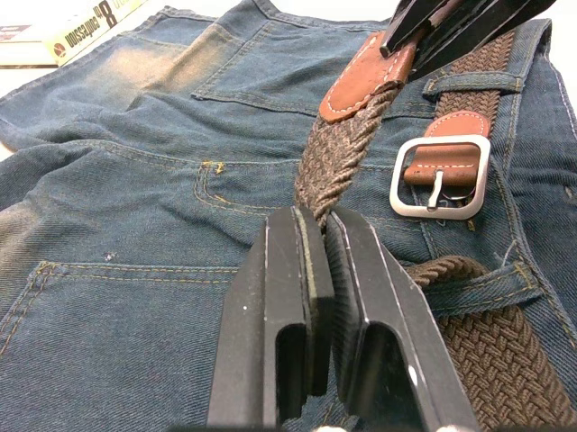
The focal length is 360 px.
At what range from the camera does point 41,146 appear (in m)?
0.267

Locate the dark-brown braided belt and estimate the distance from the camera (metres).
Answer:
(338, 154), 0.096 metres

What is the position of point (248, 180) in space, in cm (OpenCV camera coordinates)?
(-2.3, -2.1, 22.0)

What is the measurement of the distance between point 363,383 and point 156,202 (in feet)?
0.636

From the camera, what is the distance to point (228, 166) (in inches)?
9.14

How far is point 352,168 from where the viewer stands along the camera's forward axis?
0.089 m

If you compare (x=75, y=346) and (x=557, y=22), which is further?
(x=557, y=22)

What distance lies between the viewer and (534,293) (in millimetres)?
137

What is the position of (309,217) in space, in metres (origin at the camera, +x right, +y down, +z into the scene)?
(0.005, 0.001, 0.082)

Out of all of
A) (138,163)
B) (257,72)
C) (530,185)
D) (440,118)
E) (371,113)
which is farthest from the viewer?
(257,72)

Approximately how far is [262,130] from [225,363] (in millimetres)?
218

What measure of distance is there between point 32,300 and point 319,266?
0.193m

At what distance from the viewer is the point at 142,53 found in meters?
0.402

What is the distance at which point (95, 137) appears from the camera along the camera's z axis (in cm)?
27.8

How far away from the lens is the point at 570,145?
0.191 metres

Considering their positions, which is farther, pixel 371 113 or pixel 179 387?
pixel 179 387

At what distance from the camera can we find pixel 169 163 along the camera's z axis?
0.247 m

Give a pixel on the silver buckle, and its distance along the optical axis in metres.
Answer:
(441, 177), 0.178 metres

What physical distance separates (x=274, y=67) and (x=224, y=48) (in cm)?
8.3
